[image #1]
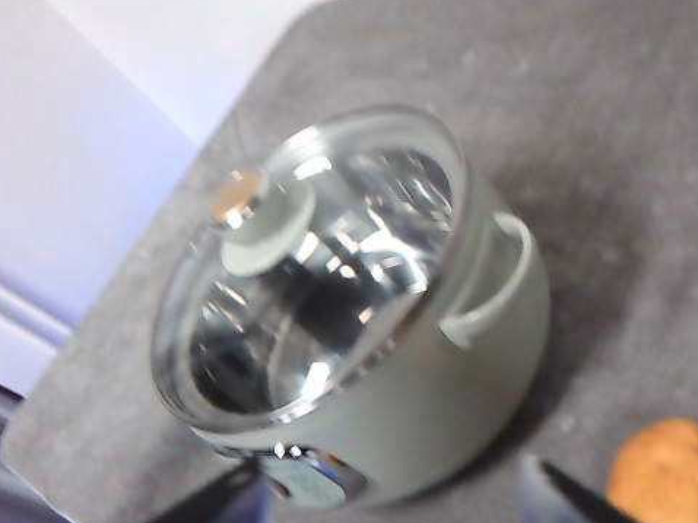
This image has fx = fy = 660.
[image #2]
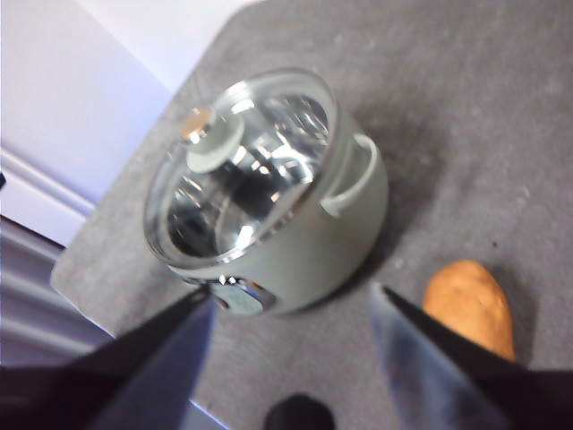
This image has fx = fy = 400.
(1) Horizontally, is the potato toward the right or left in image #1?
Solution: Right
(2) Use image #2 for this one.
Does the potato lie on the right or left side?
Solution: Right
